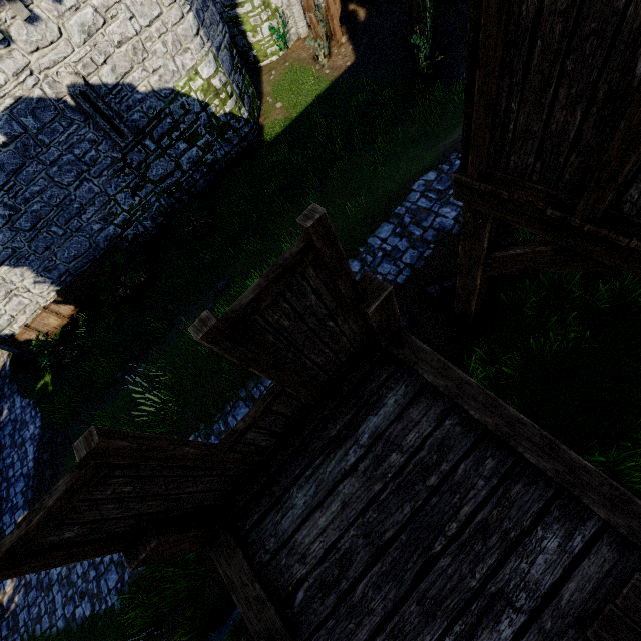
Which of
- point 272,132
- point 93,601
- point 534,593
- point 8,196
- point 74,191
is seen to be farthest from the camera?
point 272,132

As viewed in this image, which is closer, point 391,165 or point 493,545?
point 493,545

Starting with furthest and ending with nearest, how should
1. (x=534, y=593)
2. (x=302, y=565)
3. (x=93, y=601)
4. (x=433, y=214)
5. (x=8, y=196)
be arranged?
(x=8, y=196)
(x=93, y=601)
(x=433, y=214)
(x=302, y=565)
(x=534, y=593)

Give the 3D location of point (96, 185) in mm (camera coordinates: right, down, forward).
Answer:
(-8829, -5313, 12641)

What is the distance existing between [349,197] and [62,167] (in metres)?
10.5

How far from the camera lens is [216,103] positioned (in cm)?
1382

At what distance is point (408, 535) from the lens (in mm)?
3078

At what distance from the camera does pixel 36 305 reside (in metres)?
13.6

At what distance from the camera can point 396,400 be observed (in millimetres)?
3631

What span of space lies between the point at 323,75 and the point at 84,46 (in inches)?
404

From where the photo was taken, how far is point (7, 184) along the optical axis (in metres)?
11.0

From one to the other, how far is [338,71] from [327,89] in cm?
129

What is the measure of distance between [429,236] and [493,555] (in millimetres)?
5827

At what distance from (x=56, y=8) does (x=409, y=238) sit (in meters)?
12.6

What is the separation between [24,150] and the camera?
35.3 feet

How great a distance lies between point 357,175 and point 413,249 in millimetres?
5796

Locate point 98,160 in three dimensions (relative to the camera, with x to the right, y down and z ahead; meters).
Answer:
(-8.47, -6.10, 12.24)

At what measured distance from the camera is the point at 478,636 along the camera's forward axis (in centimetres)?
264

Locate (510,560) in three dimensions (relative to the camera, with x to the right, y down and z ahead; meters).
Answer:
(1.64, 2.07, 2.77)

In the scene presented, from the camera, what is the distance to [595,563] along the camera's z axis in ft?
8.53

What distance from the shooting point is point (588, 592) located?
2.55m

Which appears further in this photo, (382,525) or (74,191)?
(74,191)

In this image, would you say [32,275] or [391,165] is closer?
[391,165]
